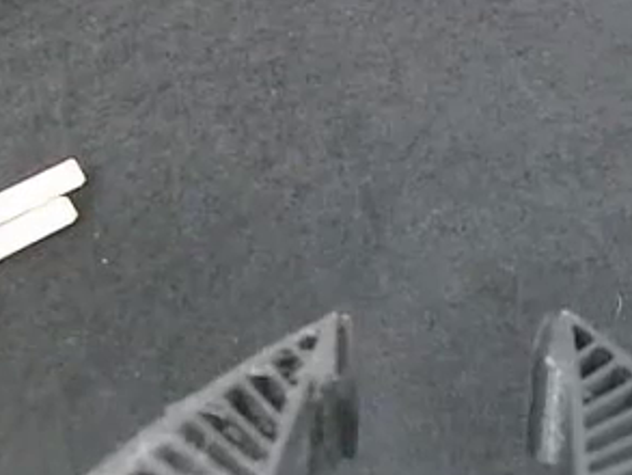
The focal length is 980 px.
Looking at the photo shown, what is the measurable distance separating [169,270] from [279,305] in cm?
2.4

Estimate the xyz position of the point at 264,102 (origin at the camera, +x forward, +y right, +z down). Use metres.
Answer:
(0.217, -0.011, -0.030)

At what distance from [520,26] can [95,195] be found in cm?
10.0

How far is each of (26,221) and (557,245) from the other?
10.9 cm

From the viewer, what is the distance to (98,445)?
18.7cm

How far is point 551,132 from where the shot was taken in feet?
0.675

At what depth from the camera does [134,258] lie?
20.4 centimetres

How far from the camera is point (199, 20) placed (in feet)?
0.749

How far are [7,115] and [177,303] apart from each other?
0.062m

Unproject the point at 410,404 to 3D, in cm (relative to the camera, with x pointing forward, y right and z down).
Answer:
(18.4, 1.8, 3.1)

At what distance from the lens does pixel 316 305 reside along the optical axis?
19.4cm

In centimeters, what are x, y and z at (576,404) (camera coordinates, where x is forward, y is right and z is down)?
(11.9, 3.2, 2.1)

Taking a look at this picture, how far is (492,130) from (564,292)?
0.040 metres

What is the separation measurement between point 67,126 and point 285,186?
0.051 meters

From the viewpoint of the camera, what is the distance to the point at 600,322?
18.6 centimetres

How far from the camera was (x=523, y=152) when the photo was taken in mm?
204

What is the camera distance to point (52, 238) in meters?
0.207

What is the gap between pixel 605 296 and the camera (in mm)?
189
